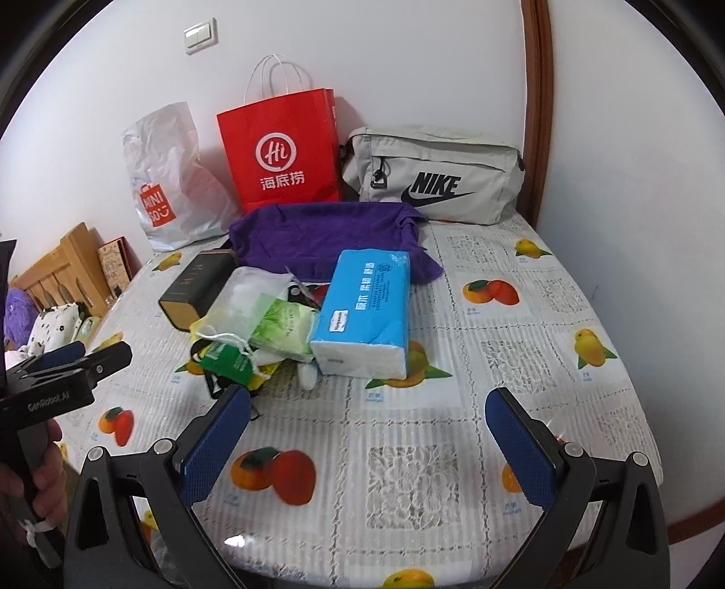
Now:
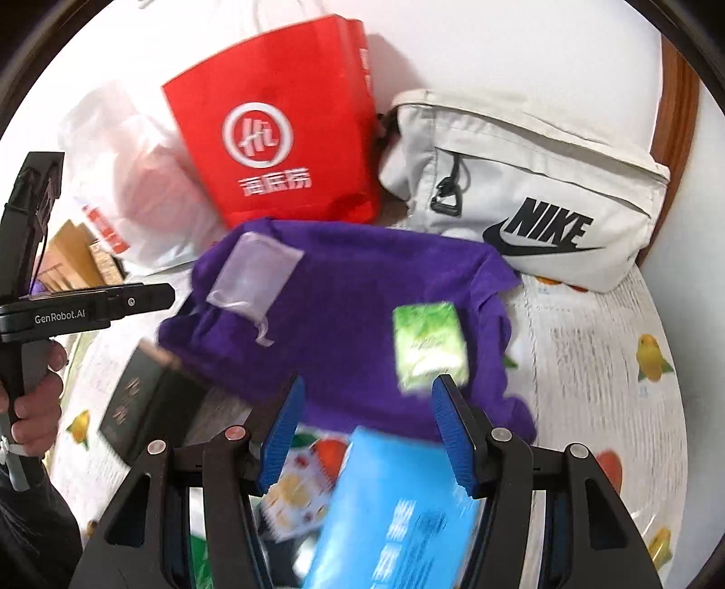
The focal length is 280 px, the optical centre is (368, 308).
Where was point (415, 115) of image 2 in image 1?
[361, 140]
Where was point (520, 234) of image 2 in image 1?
[419, 192]
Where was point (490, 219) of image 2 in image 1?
[402, 187]
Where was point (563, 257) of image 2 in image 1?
[449, 202]
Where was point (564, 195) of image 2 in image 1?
[441, 168]
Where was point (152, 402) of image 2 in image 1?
[216, 269]
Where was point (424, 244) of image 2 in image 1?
[369, 207]
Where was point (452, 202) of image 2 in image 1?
[381, 181]
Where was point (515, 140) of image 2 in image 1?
[412, 146]
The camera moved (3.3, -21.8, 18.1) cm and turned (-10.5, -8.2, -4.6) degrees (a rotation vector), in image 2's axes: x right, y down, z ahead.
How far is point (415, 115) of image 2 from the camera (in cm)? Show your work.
In image 1: (361, 140)
Lens distortion: too large to triangulate
Depth by eye ≈ 22.0 cm
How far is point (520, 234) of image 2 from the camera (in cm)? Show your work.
In image 1: (419, 192)
Lens distortion: too large to triangulate
Depth by eye ≈ 24.1 cm
